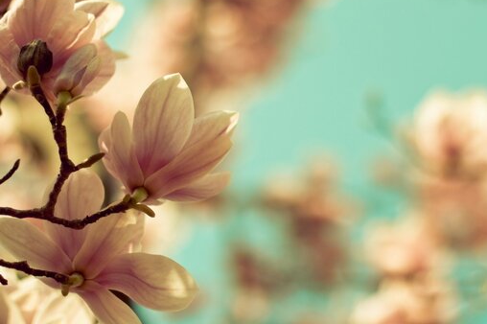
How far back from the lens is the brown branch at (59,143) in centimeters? 59.0
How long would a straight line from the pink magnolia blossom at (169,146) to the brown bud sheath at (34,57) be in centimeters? 9.0
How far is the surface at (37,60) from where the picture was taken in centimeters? 60.0
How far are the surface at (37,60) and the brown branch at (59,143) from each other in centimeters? 4.9
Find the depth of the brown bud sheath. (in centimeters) 59.9
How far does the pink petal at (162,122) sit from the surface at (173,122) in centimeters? 0.7
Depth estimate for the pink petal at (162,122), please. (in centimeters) 60.7
